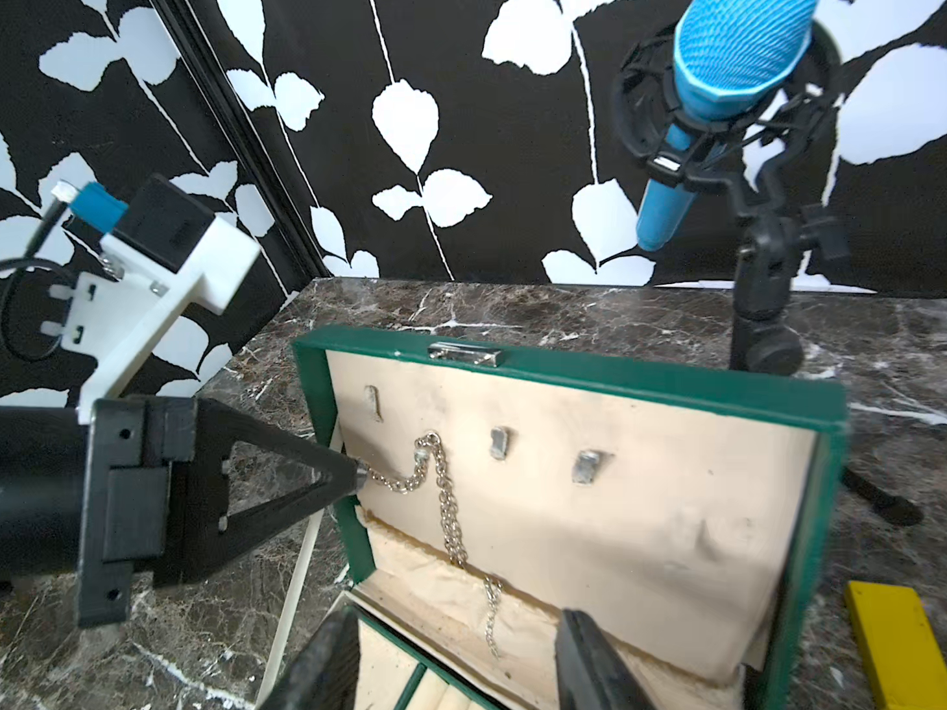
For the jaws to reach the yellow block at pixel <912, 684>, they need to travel 22.6 cm right, 13.2 cm down and 6.7 cm forward.
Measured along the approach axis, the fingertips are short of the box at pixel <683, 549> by 5.4 cm.
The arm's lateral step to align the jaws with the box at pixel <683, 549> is 8.4 cm right.
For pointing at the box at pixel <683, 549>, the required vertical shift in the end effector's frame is down.
